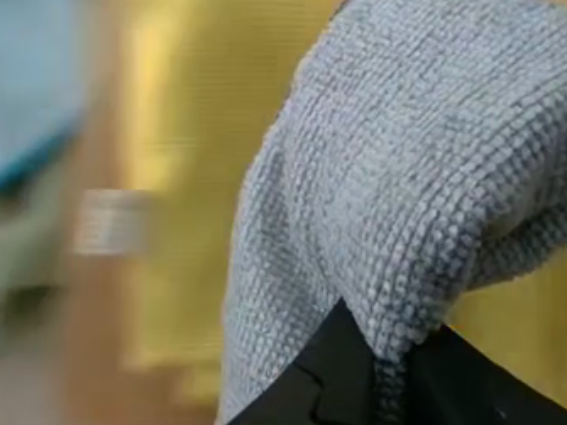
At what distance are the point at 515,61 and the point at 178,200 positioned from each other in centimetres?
10.6

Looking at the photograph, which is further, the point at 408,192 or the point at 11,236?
the point at 11,236

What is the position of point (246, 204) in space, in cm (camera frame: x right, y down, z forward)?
(-0.8, -0.2, 11.9)

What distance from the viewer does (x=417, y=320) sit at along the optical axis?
0.261ft

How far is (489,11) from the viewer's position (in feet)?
0.31

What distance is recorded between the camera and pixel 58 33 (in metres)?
0.22

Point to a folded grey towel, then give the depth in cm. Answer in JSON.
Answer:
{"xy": [442, 173], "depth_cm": 8.0}

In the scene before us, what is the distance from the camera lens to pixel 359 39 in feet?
0.35

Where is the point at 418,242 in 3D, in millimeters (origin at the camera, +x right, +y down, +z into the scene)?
(20, 4, 78)

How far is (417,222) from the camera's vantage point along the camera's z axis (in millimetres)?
79

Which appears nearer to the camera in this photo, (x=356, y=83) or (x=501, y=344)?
(x=356, y=83)

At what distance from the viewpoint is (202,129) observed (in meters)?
0.16

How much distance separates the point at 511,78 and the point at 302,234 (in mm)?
48

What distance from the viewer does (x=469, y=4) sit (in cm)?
9.7

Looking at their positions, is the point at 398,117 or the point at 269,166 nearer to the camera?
the point at 398,117

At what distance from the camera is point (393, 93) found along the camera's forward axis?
9.6 centimetres

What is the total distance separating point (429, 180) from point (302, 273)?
0.04 m

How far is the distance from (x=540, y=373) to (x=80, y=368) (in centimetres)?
16.4
